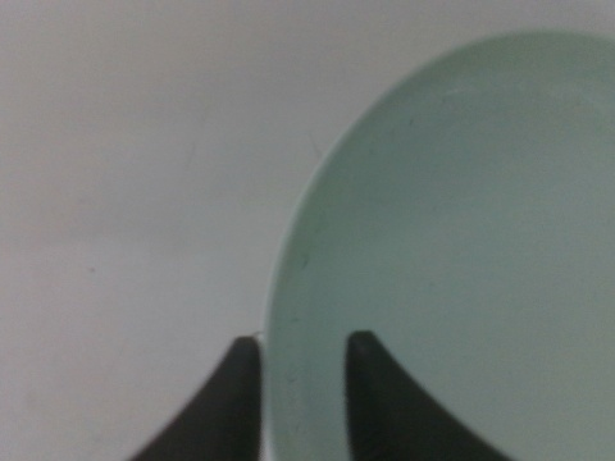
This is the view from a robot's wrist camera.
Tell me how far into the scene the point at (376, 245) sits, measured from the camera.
Approximately 0.171 meters.

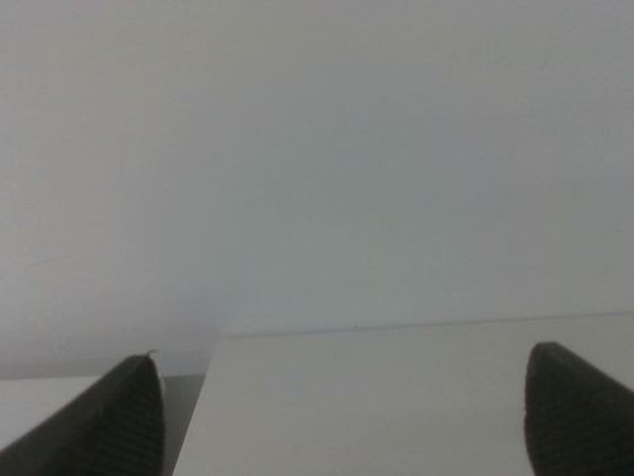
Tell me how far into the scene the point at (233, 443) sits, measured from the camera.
Approximately 0.581 meters.

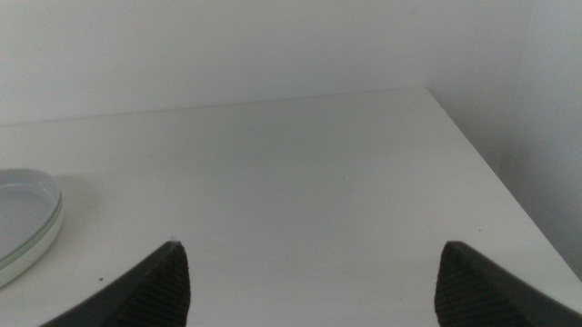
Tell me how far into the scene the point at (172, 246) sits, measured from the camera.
Approximately 0.112 meters.

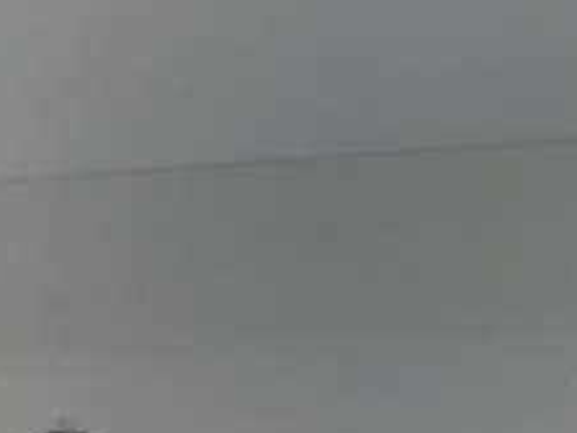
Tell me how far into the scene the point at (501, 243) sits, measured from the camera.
Approximately 0.546 meters.

